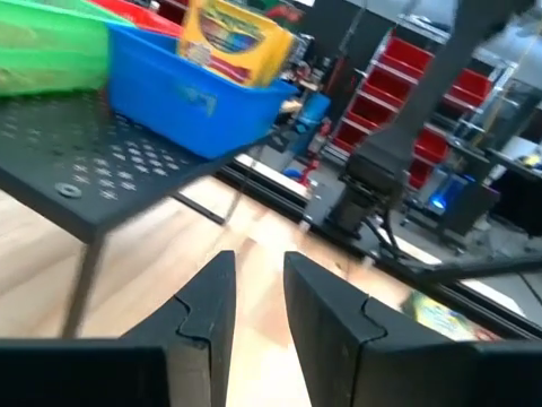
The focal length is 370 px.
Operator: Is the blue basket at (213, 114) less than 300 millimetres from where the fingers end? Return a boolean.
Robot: True
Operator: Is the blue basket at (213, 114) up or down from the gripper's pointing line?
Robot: Up
